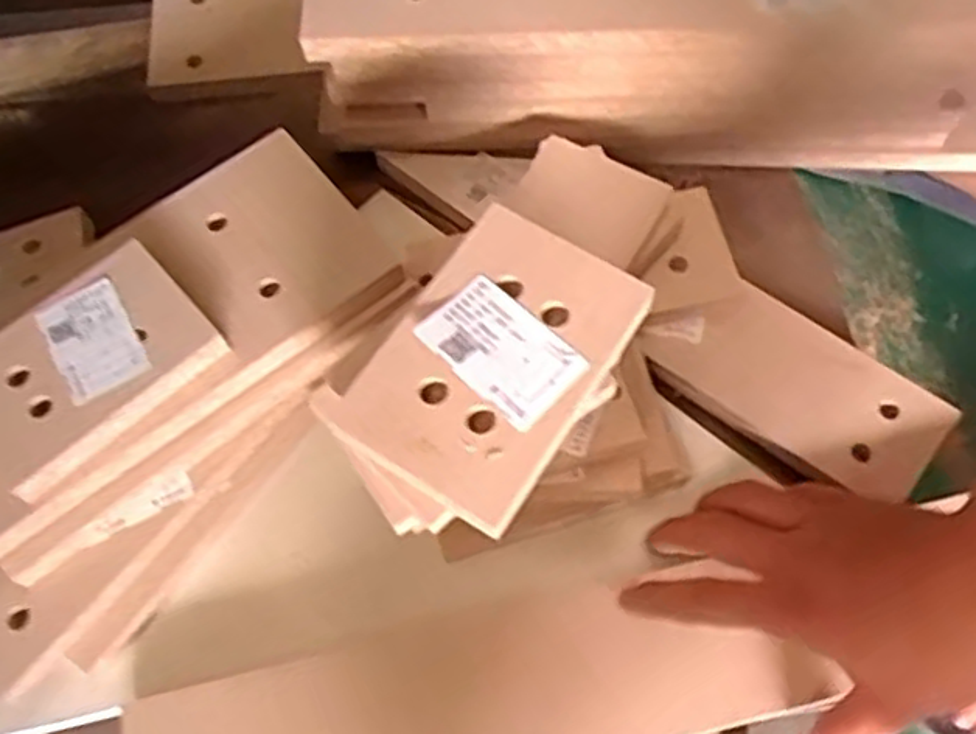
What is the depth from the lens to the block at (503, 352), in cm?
36.7
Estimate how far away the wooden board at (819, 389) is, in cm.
53.8
